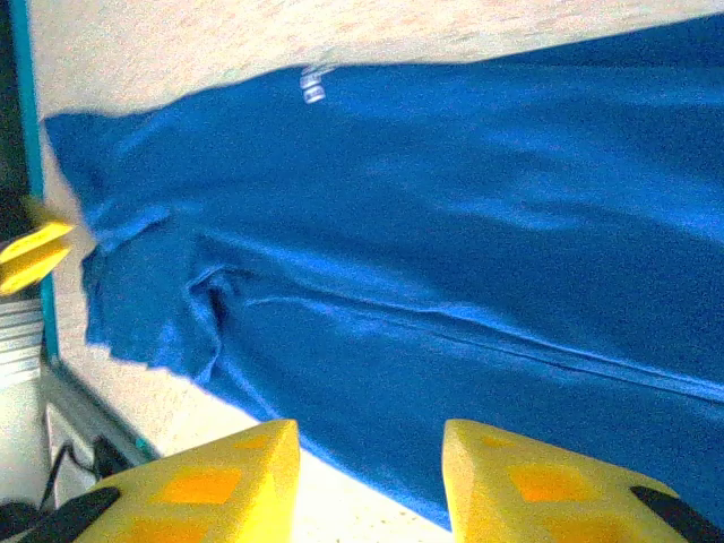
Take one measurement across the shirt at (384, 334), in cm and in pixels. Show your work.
Real size ≈ 21.6 cm
Edge pixels: (384, 66), (384, 493)
Apparent size = 493 − 66 = 427 px
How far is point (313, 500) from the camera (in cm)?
29.2
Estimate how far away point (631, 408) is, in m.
0.162
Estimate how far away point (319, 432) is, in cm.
26.1
